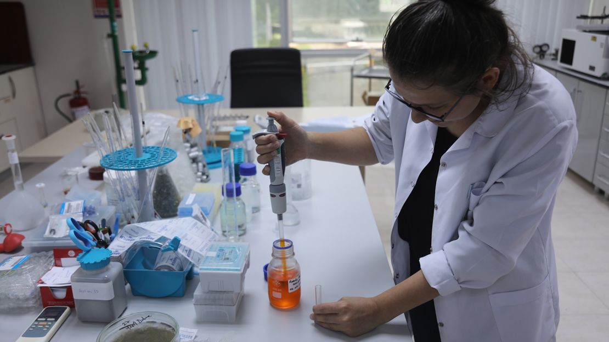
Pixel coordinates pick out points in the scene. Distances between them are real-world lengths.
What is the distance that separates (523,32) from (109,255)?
1018 millimetres

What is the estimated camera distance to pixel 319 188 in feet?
5.85

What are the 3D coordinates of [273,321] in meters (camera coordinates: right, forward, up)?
(-0.07, 1.06, -0.33)

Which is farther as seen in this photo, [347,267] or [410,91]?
[347,267]

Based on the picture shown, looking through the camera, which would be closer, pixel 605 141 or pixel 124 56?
pixel 124 56

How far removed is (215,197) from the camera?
1.59 m

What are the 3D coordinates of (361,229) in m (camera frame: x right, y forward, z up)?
(0.17, 1.47, -0.18)

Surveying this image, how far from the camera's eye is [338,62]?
487cm

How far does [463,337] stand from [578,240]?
229cm

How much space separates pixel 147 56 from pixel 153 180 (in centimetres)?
204

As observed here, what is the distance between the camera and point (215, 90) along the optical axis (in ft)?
7.26

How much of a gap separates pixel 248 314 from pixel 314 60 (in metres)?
4.03

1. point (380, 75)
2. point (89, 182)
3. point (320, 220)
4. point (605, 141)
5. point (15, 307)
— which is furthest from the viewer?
point (380, 75)

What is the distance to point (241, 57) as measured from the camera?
10.3 feet

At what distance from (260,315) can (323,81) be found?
4101mm

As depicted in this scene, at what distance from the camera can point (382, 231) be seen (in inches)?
123

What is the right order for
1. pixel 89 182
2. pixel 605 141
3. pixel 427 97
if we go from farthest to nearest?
1. pixel 605 141
2. pixel 89 182
3. pixel 427 97

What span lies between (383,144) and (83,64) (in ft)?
11.8

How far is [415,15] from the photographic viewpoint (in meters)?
0.88

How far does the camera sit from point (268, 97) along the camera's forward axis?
319cm

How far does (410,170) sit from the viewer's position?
1.23 m

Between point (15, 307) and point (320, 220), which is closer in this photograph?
point (15, 307)

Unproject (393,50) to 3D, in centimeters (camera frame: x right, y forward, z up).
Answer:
(17, 90, 23)
